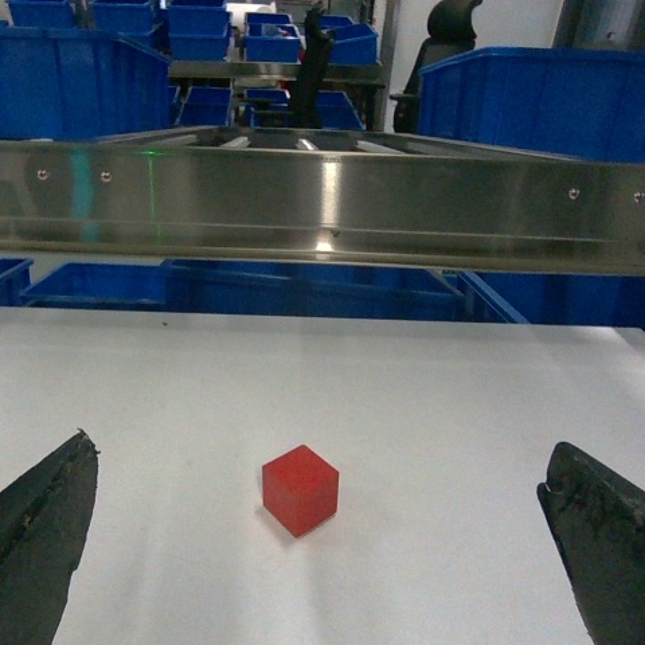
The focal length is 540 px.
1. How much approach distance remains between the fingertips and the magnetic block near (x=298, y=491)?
0.155 meters.
